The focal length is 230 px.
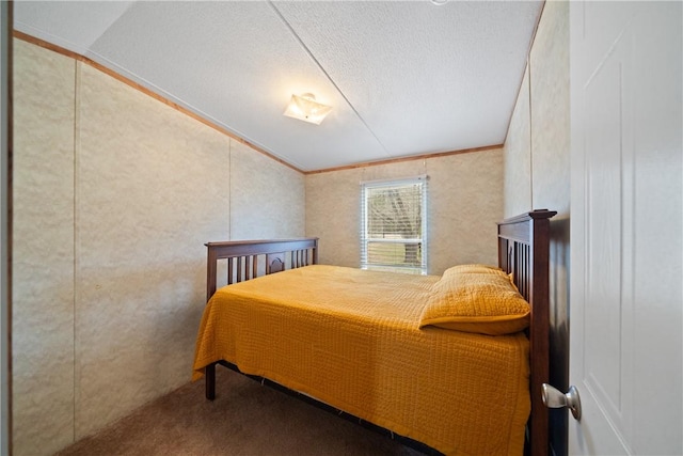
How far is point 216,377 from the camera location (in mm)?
2010

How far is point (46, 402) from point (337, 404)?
1655 millimetres

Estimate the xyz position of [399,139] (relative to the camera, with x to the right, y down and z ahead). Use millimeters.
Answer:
(621, -945, 2445)

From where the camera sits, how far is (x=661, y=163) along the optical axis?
0.99 ft

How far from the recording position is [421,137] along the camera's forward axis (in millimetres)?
2381

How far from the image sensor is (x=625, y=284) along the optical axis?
371 mm

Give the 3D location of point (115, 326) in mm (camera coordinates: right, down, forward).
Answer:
(-1548, 673, 1571)

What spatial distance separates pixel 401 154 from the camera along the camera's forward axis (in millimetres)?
2867

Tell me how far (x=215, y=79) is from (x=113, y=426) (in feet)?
7.90

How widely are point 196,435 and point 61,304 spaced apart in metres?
1.12

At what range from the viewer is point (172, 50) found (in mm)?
1358

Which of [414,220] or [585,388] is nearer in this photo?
[585,388]

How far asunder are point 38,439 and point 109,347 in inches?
18.5

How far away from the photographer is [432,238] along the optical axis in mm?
2818

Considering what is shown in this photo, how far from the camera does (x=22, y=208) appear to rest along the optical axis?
1210 mm

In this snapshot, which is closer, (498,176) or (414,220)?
(498,176)

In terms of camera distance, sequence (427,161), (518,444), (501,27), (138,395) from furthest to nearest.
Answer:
(427,161), (138,395), (501,27), (518,444)

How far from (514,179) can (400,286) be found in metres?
1.27

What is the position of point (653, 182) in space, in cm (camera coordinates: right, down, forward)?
(43, -6, 31)

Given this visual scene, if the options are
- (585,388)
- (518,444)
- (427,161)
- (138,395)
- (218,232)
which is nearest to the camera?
(585,388)

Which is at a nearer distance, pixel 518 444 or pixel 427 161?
pixel 518 444

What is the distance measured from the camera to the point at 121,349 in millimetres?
1593

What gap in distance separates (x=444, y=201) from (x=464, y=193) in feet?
0.75
